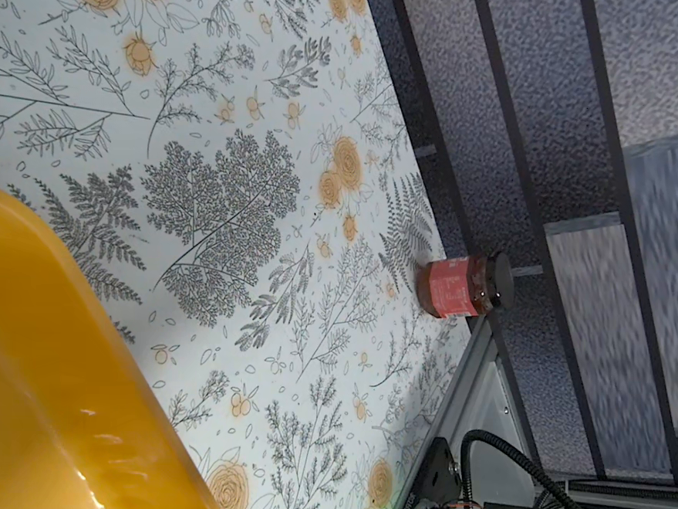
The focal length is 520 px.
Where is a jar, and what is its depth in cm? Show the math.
Position in the image: (464, 284)
Edge pixels: (416, 294), (512, 280)
Size in pixels = √((512 − 416)² + (294 − 280)²) = 97 px
True size ≈ 9.3 cm
Depth = focal length × true size ÷ size in pixels = 520 × 9.3 ÷ 97 = 49.9 cm
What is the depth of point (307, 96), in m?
0.43
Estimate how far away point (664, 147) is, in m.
0.51
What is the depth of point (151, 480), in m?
0.23
